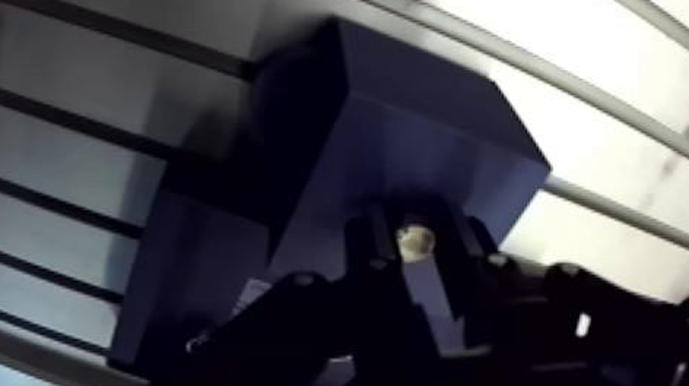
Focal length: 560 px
direct distance the spot at (x=553, y=123)–the spot at (x=79, y=13) (centimetres): 22.2
direct distance the spot at (x=396, y=132)–the dark blue block located at (x=413, y=123) (centimetres): 0.6
direct distance the spot at (x=34, y=246)–the spot at (x=663, y=263) (centimetres): 37.1
direct distance the spot at (x=497, y=180)–the spot at (x=213, y=108) (centimetres): 12.5
further back: the dark blue block located at (x=413, y=123) or the spot at (x=213, y=108): spot at (x=213, y=108)
